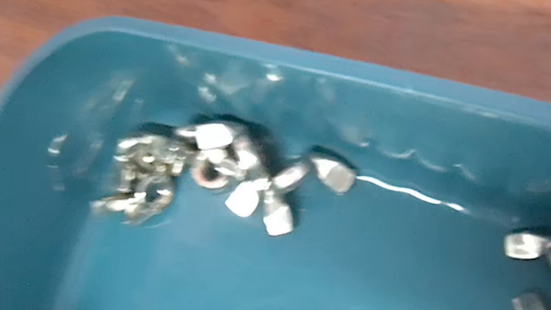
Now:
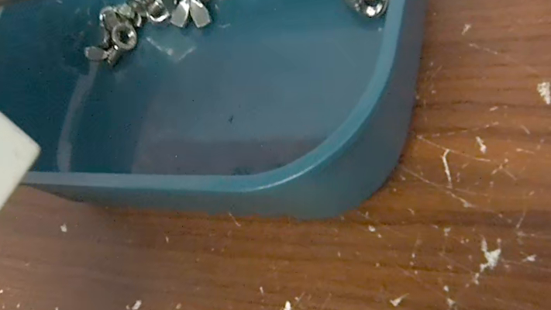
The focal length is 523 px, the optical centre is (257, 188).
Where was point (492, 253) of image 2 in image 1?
out of view
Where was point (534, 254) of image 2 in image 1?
out of view
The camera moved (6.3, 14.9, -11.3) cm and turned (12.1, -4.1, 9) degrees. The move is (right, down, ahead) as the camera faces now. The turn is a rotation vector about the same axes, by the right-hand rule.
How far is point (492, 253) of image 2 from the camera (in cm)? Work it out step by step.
Same point in image 1: out of view, so can't triangulate
Depth ≈ 19.9 cm
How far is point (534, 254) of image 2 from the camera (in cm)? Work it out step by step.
Same point in image 1: out of view, so can't triangulate
Depth ≈ 19.2 cm
